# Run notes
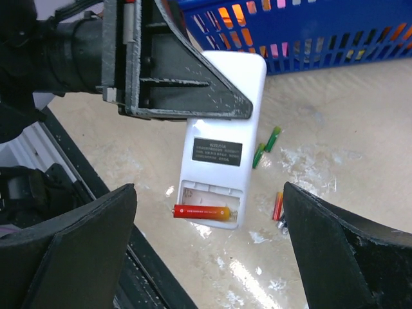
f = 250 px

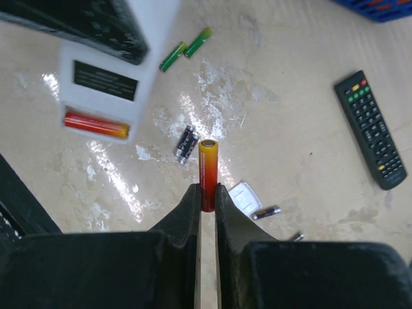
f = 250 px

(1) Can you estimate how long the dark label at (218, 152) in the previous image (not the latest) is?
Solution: close to 0.036 metres
